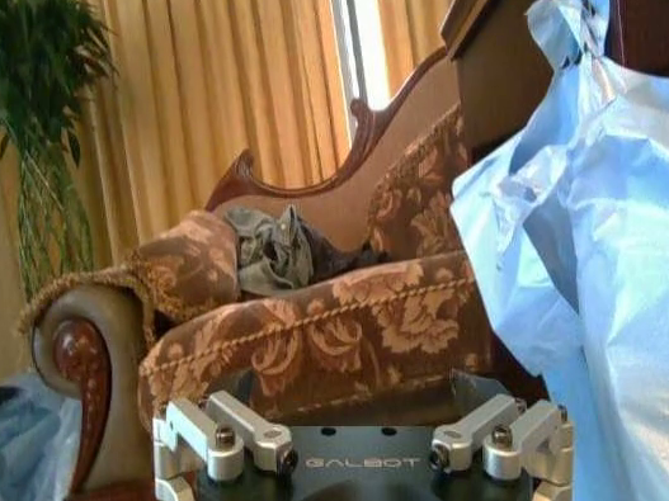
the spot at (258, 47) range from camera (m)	2.53
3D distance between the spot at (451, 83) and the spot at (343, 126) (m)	0.80
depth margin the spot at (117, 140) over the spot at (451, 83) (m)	0.76
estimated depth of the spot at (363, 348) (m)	1.01
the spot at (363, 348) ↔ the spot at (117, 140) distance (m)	2.33
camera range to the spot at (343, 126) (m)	2.53
